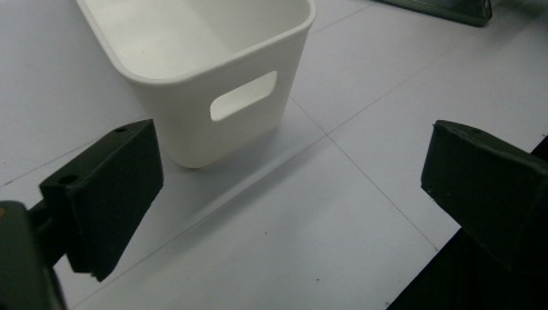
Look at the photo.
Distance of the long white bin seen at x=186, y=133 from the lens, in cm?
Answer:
14.6 cm
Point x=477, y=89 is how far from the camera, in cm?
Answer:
25.3 cm
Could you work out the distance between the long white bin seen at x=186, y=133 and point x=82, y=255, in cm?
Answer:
9.0 cm
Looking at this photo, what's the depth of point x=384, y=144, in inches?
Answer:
8.5 in
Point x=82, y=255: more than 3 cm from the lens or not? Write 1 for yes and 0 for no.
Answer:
1
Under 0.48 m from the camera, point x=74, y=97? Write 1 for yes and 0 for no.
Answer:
1
